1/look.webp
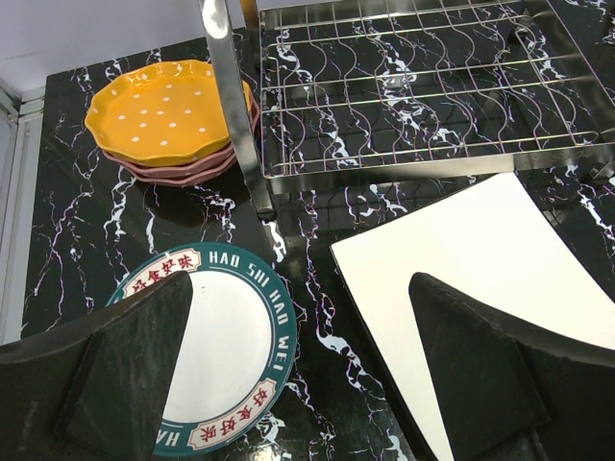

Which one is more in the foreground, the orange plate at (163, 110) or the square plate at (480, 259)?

square plate

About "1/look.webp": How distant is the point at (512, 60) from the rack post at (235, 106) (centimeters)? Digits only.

43.6

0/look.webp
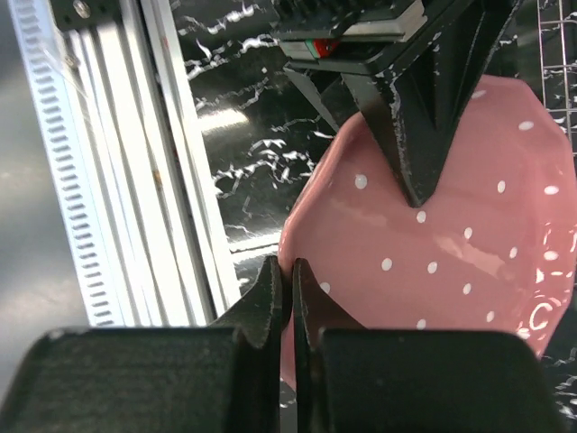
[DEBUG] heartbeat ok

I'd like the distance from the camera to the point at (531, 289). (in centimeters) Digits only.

22.3

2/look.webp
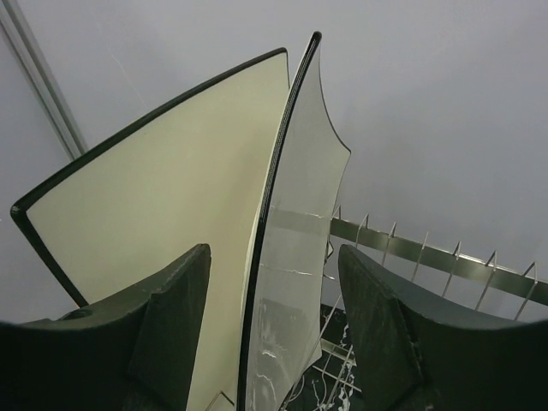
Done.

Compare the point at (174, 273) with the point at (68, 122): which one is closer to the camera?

point at (174, 273)

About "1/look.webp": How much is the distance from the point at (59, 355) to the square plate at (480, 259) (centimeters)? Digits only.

36.0

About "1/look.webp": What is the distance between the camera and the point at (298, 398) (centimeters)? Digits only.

34.5

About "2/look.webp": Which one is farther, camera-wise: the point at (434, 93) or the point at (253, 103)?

point at (434, 93)

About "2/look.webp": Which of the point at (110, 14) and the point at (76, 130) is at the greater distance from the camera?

point at (76, 130)

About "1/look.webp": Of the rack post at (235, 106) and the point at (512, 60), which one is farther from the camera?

point at (512, 60)

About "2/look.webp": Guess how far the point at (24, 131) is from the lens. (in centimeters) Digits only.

57.4

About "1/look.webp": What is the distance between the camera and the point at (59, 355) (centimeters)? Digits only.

6.9

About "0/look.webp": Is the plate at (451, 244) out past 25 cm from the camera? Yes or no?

no

